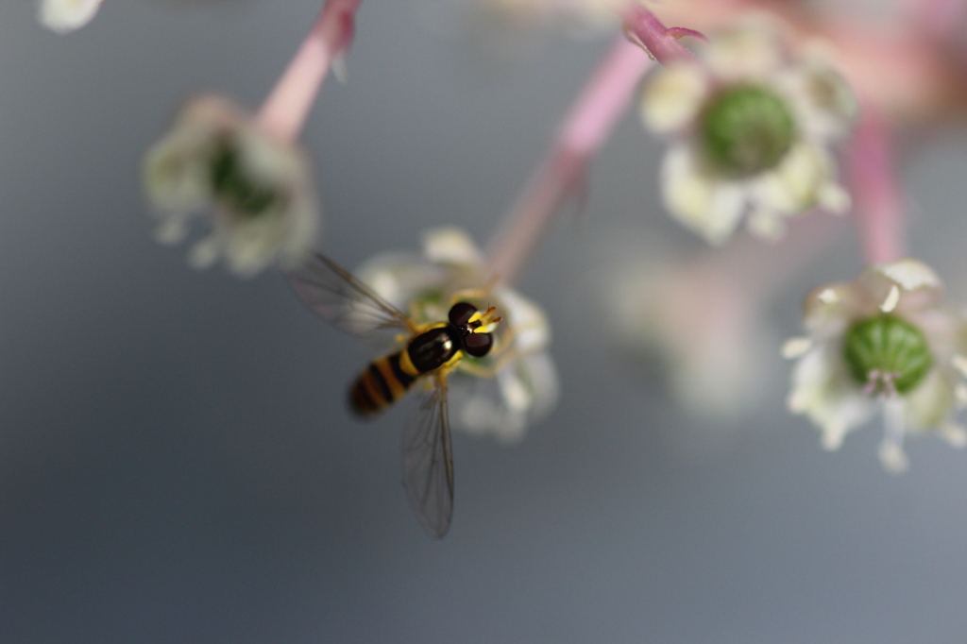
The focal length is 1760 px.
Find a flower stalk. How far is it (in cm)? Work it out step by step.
Pixel: (567, 159)
Opposite edges: (495, 275), (636, 46)
Size in the image = √((636 - 495)² + (275 - 46)²) = 269 px
True size ≈ 1.0 cm
Distance = focal length × true size / size in the image = 1760 × 1.0 / 269 = 6.5 cm
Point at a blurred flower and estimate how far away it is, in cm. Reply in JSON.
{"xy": [749, 133], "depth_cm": 6.4}
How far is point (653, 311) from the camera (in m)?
0.08
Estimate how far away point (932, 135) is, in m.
0.08
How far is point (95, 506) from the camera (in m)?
0.09
